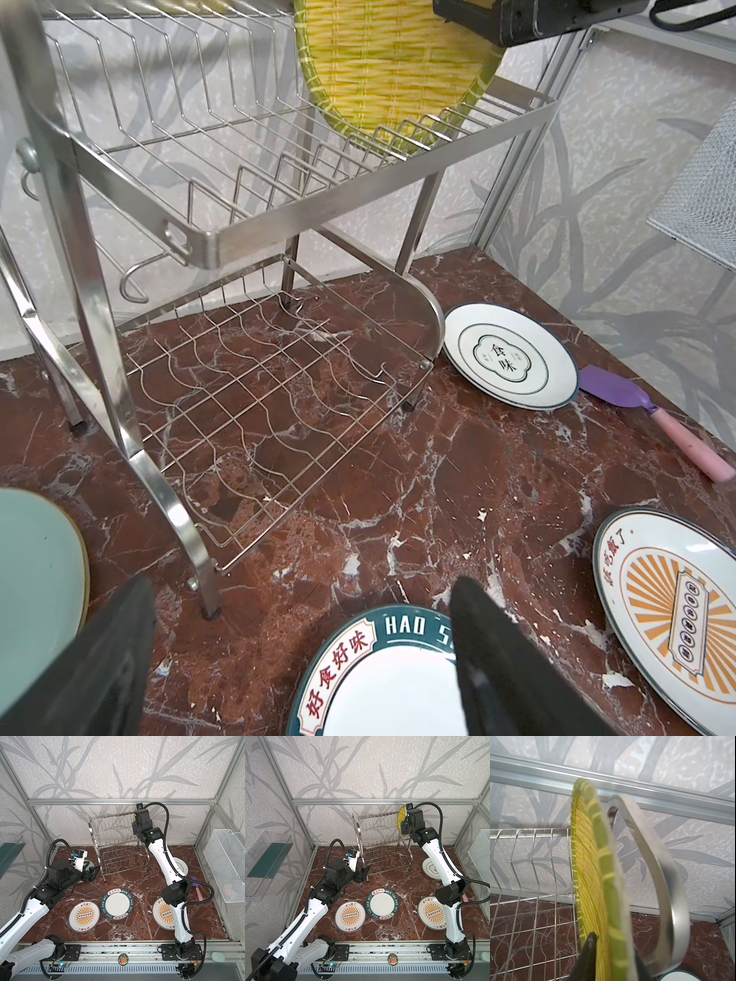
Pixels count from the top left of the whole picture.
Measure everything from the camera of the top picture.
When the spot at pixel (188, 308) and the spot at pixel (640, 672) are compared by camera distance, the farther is the spot at pixel (188, 308).
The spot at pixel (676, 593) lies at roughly 0.465 meters from the camera.
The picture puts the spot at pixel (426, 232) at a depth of 0.818 meters.
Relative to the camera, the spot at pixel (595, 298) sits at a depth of 0.792 meters.
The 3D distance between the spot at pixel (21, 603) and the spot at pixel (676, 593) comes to 0.602 meters.
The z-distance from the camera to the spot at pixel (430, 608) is 0.368 meters.
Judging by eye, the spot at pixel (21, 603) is 0.287 meters from the camera.
